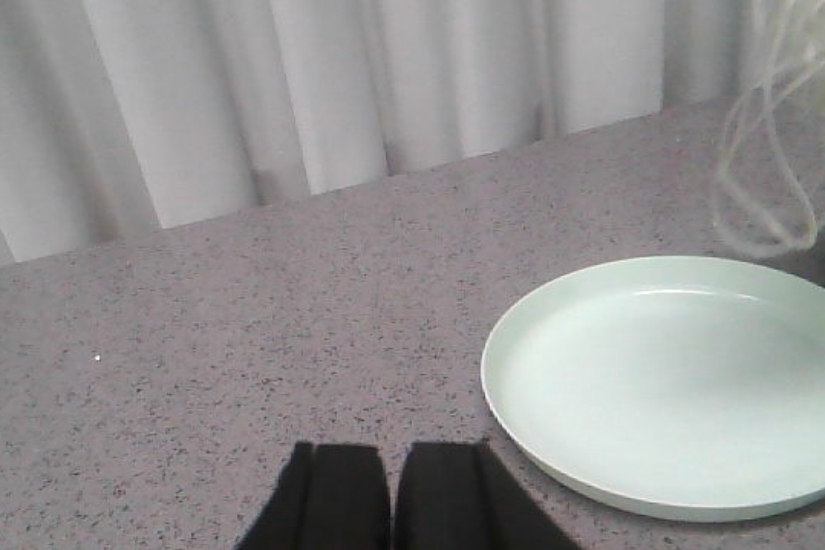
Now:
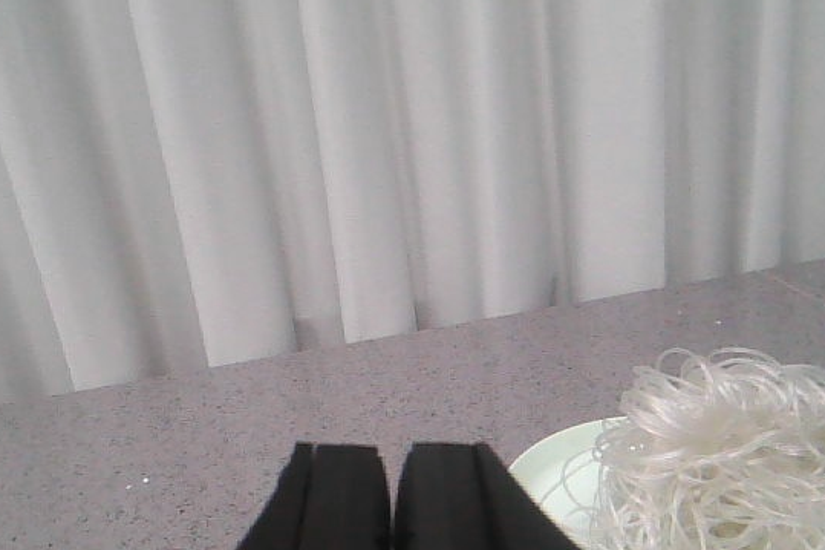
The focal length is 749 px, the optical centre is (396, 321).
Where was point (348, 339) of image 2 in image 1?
[313, 189]
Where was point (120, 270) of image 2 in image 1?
[45, 122]
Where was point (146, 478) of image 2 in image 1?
[97, 356]
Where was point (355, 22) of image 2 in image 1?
out of view
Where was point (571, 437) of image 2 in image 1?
[562, 287]
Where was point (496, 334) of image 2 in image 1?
[476, 176]
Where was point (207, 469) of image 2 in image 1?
[164, 343]
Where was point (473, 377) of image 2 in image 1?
[452, 225]
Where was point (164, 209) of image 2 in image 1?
[86, 46]
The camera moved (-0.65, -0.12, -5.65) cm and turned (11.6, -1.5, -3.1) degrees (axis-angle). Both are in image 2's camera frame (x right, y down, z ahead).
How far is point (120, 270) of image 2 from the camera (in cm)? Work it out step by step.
Same point in image 1: (45, 122)
Lens distortion: small
With the camera's turn undone = (45, 122) rotated by (-11.6, 1.5, 3.1) degrees = (87, 262)
Shift in x = 87 - 120 = -33 px
Pixels from centre = 87 - 396 = -309 px
Depth = (focal length · move right - pixels from centre · move ahead) / shift = (749 · (-0.65) - (-309) · (-5.65)) / (-33) = (-486.85 - 1745.85) / (-33) = -2232.7 / (-33) = 67.7 cm
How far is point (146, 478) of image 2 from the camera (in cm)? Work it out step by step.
Same point in image 1: (97, 356)
Lens distortion: small
With the camera's turn undone = (97, 356) rotated by (-11.6, 1.5, 3.1) degrees = (106, 494)
Shift in x = 106 - 146 = -40 px
Pixels from centre = 106 - 396 = -290 px
Depth = (focal length · move right - pixels from centre · move ahead) / shift = (749 · (-0.65) - (-290) · (-5.65)) / (-40) = (-486.85 - 1638.5) / (-40) = -2125.35 / (-40) = 53.1 cm
